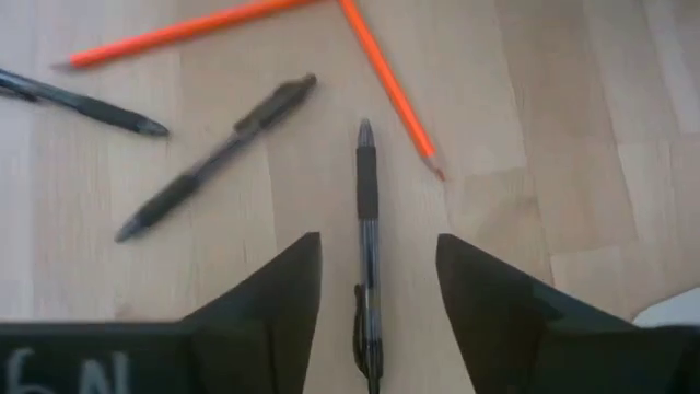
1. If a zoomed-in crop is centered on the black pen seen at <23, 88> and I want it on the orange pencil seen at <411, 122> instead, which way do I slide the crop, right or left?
right
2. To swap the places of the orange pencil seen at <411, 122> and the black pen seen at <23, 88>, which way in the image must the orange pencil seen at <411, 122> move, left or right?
left
